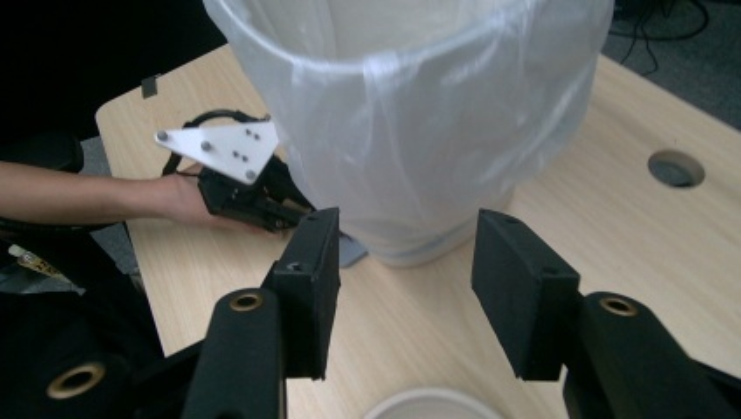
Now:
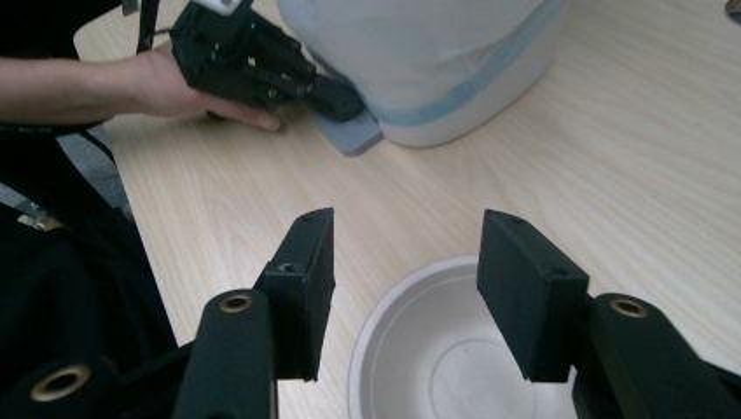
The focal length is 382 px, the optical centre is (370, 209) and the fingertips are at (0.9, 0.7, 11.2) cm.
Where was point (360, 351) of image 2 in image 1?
out of view
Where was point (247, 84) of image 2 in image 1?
[259, 216]
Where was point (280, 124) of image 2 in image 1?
[284, 236]
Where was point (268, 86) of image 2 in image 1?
[276, 217]
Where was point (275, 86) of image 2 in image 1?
[281, 217]
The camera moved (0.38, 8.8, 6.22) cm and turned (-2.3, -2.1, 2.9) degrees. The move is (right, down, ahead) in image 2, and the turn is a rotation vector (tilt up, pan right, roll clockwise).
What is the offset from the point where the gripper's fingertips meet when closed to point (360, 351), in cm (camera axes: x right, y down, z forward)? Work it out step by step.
In image 1: out of view, so can't triangulate
Depth by eye ≈ 19.5 cm
Right of the camera = (x - centre x) × depth / focal length = (360 - 370) × 19.5 / 382 = -0.5 cm
Down from the camera = (y - centre y) × depth / focal length = (351 - 209) × 19.5 / 382 = 7.2 cm
From the fingertips = (right, down, depth) - fingertips = (-0.5, 7.2, 19.5) - (0.9, 0.7, 11.2) = (-1.4, 6.5, 8.3) cm
Between the fingers? no
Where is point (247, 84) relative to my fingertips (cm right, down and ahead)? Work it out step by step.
In image 1: (259, 216)
Lens distortion: small
Without the rotation = (259, 216) rotated by (2.3, 2.1, -2.9) degrees = (274, 206)
Parallax in y = 206 - 84 = 122 px
Pixels from centre = 206 - 209 = -3 px
Depth = (focal length × move down - pixels from centre × move ahead) / parallax = (382 × 8.8 - (-3) × 6.22) / 122 = (3361.6 - (-18.66)) / 122 = 3380.26 / 122 = 27.7 cm
Right of the camera = (x - centre x) × depth / focal length = (247 - 370) × 27.7 / 382 = -8.9 cm
Down from the camera = (y - centre y) × depth / focal length = (84 - 209) × 27.7 / 382 = -9.1 cm
From the fingertips = (right, down, depth) - fingertips = (-8.9, -9.1, 27.7) - (0.9, 0.7, 11.2) = (-9.8, -9.8, 16.5) cm
Between the fingers? no
